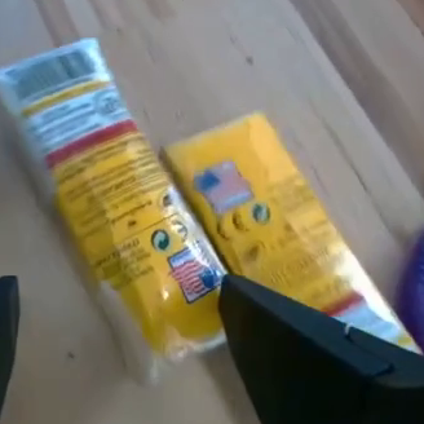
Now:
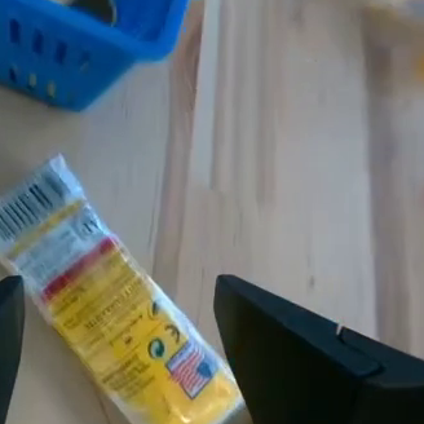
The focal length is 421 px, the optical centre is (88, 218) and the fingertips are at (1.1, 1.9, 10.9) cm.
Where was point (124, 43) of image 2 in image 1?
out of view
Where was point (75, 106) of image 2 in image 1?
out of view
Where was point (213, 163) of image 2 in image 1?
[94, 6]
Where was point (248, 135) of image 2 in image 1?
out of view
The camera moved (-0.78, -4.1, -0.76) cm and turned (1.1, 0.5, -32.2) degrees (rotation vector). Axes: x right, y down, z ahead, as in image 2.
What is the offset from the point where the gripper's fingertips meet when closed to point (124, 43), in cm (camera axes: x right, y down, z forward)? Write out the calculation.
In image 1: out of view, so can't triangulate
Depth: about 10.1 cm
Right of the camera = (x - centre x) * depth / focal length = (124 - 88) * 10.1 / 421 = 0.9 cm
Down from the camera = (y - centre y) * depth / focal length = (43 - 218) * 10.1 / 421 = -4.2 cm
From the fingertips = (right, down, depth) - fingertips = (0.9, -4.2, 10.1) - (1.1, 1.9, 10.9) = (-0.2, -6.1, -0.8) cm
If I closed now, would that point be between the fingertips? no
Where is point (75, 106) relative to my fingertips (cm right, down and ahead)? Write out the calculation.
In image 1: out of view, so can't triangulate
Depth: about 14.8 cm
Right of the camera = (x - centre x) * depth / focal length = (75 - 88) * 14.8 / 421 = -0.5 cm
Down from the camera = (y - centre y) * depth / focal length = (106 - 218) * 14.8 / 421 = -3.9 cm
From the fingertips = (right, down, depth) - fingertips = (-0.5, -3.9, 14.8) - (1.1, 1.9, 10.9) = (-1.6, -5.8, 3.9) cm
If I closed now, would that point be between the fingertips? no
